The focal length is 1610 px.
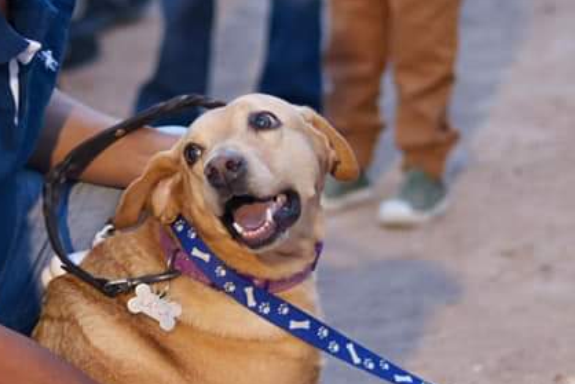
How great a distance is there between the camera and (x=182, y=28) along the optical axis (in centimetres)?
538

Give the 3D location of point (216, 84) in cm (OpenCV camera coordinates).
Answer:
(-27, -40, 605)

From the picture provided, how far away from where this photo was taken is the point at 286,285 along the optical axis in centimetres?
300

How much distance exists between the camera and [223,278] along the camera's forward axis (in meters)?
2.88

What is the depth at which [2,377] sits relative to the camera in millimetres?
2571

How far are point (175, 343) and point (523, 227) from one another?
7.28 ft

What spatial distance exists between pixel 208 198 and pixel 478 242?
2.07 meters

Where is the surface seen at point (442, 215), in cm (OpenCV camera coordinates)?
(48, 7, 503)

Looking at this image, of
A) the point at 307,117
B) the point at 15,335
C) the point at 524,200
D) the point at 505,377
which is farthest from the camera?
the point at 524,200

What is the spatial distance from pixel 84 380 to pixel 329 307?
184 cm

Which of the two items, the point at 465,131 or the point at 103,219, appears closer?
the point at 103,219

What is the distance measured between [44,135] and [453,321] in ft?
4.76

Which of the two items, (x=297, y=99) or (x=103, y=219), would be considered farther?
(x=297, y=99)

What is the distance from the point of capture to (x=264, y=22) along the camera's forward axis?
22.1 feet

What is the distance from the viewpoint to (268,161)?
117 inches

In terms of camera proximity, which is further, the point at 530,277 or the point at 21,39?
the point at 530,277

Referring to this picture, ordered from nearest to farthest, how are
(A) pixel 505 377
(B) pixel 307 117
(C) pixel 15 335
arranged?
(C) pixel 15 335 < (B) pixel 307 117 < (A) pixel 505 377

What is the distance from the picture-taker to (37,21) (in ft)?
9.36

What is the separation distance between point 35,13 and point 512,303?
199 centimetres

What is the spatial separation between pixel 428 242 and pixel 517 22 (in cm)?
215

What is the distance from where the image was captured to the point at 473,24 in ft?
22.1

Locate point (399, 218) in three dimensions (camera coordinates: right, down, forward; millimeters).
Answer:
(341, 79, 4943)

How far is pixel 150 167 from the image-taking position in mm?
2918
